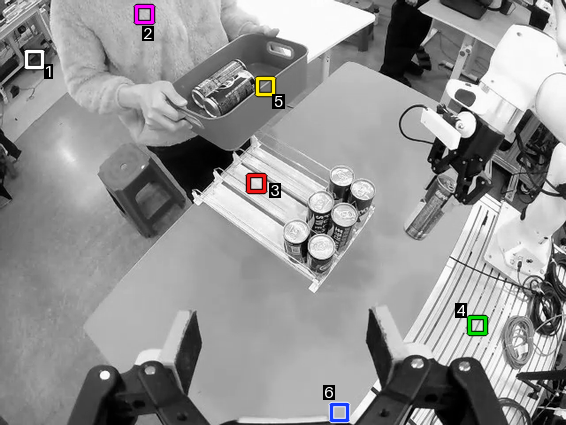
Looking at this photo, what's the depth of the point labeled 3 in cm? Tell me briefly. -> It's roughly 80.7 centimetres from the lens.
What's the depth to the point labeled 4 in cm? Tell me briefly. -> 73.6 centimetres or so.
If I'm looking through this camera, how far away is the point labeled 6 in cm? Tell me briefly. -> Around 55.4 centimetres.
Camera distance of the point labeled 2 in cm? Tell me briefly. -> That's 54.6 centimetres.
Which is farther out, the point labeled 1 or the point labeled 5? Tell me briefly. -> The point labeled 1 is more distant.
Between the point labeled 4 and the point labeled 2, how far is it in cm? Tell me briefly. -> The distance is about 113.4 centimetres.
